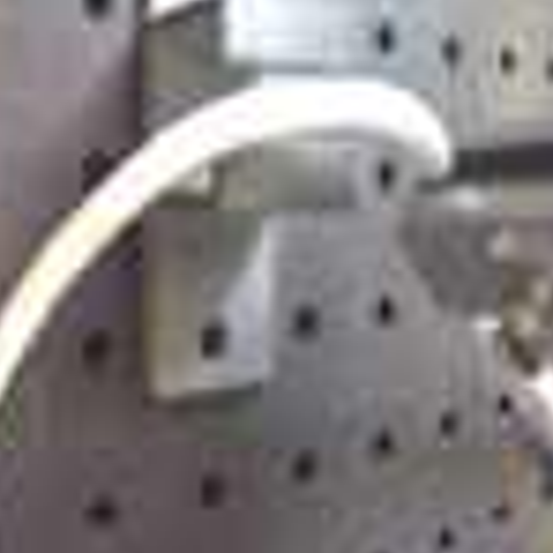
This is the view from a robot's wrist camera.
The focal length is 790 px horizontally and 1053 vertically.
Question: Give me the depth of the spot at pixel (257,377).
Answer: 155 millimeters

Question: Give me the depth of the spot at pixel (459,78).
Answer: 195 millimeters

Question: Give me the depth of the spot at pixel (377,175).
Answer: 190 millimeters

Question: Give me the depth of the spot at pixel (347,541).
Answer: 178 millimeters

Question: Give me the depth of the spot at pixel (115,287).
Answer: 141 millimeters

Question: Give me the depth of the spot at pixel (93,511).
Answer: 149 millimeters

